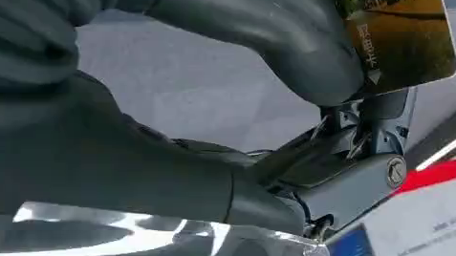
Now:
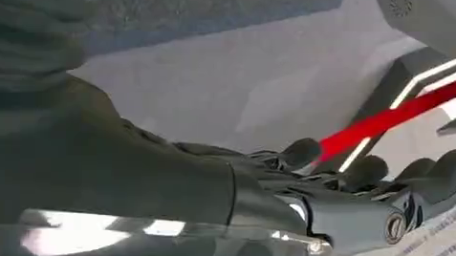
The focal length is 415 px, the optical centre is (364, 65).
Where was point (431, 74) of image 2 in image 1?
out of view
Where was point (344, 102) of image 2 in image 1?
[444, 100]
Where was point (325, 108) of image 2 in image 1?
[423, 102]
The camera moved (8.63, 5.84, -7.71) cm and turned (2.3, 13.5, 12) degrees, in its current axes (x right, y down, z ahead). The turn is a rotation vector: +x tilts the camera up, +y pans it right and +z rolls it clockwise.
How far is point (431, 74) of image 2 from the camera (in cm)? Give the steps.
Match in image 1: out of view, so can't triangulate
Depth by eye ≈ 407.5 cm
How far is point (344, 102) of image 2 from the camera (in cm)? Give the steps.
Match in image 1: (444, 100)
Lens distortion: small
Corrected for the turn = (444, 100) rotated by (-2.3, -13.5, -12) degrees = (353, 109)
Shift in x = 353 - 344 = 9 px, too small to triangulate
Depth by eye ≈ 399.7 cm
